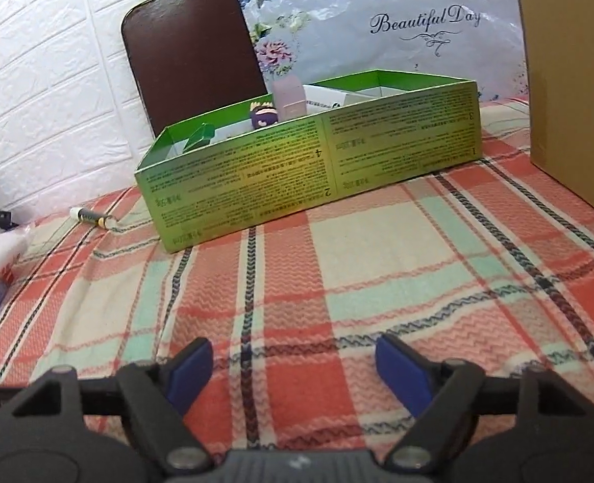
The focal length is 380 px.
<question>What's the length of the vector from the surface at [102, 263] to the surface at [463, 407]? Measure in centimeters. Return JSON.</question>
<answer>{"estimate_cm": 30.1}</answer>
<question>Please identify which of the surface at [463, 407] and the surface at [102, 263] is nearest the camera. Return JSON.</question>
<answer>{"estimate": "surface at [463, 407]"}</answer>
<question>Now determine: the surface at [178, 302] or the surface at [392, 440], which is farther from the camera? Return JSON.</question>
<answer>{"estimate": "surface at [178, 302]"}</answer>
